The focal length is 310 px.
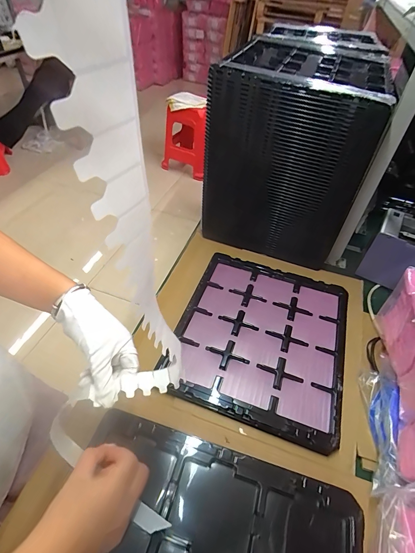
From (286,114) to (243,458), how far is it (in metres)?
0.59

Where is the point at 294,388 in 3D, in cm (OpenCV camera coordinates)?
(16.0, 20.5, 56.3)

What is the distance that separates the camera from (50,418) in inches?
20.05

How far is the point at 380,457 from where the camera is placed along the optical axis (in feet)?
1.55

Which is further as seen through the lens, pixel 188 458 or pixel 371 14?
pixel 371 14

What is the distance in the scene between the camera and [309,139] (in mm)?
601

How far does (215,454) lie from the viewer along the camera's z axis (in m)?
0.39

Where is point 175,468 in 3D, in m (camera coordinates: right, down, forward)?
(-0.041, 0.245, 0.391)

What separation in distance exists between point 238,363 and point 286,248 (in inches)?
14.88

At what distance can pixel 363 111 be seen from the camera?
1.706 feet

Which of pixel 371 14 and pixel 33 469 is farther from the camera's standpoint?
pixel 371 14

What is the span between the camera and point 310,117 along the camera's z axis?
0.57 m

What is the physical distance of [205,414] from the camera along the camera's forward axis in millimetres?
536

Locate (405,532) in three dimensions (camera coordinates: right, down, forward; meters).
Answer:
(0.216, 0.279, 0.335)

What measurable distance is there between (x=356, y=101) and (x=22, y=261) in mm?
570

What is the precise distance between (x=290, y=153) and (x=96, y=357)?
54.7cm

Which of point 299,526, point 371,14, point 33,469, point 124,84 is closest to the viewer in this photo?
point 124,84

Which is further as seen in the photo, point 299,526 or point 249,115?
point 249,115

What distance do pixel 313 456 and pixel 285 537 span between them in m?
0.17

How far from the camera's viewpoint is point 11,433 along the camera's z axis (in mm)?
388

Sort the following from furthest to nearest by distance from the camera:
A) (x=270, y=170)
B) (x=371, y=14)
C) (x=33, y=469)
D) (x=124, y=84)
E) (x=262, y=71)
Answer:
(x=371, y=14)
(x=270, y=170)
(x=262, y=71)
(x=33, y=469)
(x=124, y=84)

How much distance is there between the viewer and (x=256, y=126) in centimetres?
63.6

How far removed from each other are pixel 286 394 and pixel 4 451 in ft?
1.42
